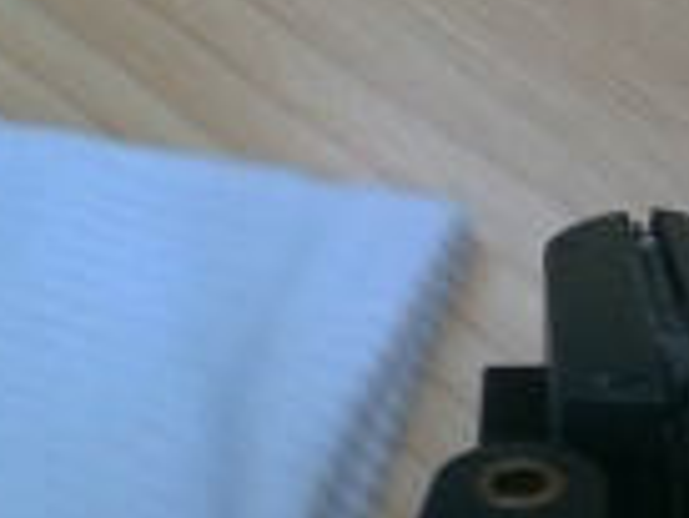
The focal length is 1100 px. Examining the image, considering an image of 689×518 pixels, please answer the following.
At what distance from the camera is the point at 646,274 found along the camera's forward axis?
0.302 ft

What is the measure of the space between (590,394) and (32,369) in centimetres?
10.5

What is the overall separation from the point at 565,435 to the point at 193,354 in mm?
85

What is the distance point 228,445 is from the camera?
14.1 cm

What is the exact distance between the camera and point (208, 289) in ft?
0.510

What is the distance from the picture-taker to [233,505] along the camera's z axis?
5.37 inches

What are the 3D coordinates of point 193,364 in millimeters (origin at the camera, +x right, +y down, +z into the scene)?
(-19, 14, 152)

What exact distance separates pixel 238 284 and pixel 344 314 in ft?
0.060

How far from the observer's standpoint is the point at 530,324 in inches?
5.72

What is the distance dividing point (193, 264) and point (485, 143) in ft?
0.146

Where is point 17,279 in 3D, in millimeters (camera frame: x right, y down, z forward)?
(-45, 3, 167)

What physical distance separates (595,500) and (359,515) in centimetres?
7.7

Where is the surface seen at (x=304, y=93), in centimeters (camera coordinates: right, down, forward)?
(-0.5, -2.6, 17.3)

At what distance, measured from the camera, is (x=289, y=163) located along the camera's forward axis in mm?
169

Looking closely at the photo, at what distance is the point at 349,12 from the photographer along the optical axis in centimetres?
17.7

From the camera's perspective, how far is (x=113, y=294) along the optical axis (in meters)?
0.161

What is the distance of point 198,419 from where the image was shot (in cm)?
14.7
